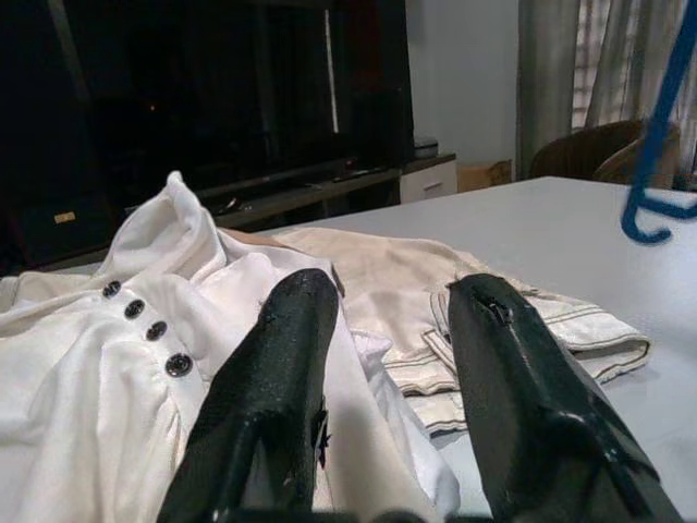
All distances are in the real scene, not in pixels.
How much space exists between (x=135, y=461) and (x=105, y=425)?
0.022 metres

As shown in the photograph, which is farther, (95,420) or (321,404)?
(95,420)

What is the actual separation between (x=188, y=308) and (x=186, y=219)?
0.255 feet

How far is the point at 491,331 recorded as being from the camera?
7.5cm

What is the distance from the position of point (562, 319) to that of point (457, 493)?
0.550 feet

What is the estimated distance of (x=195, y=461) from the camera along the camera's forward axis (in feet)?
0.197

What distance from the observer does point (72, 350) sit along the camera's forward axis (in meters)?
0.207

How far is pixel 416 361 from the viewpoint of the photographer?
0.987 feet

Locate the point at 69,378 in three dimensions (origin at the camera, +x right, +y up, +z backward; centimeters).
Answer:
(-12.1, -5.0, -19.1)

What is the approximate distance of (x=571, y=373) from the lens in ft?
0.214

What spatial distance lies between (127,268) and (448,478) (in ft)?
0.699

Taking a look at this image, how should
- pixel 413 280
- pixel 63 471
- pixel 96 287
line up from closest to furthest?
pixel 63 471, pixel 96 287, pixel 413 280

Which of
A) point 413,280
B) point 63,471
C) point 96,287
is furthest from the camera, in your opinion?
point 413,280

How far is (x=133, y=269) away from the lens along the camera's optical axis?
0.269 metres

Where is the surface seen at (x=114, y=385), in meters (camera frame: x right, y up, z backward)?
(-0.100, -0.053, -0.189)

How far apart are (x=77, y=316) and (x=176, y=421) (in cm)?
10.2

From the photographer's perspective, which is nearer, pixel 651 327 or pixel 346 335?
pixel 346 335

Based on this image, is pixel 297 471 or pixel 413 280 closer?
pixel 297 471

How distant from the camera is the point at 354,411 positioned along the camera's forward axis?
6.16 inches

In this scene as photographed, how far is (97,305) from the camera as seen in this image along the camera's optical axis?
239 mm

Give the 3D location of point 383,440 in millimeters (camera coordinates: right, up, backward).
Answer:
(11, -60, -150)

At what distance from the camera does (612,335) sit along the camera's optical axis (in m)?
0.292

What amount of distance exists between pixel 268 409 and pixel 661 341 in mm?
348
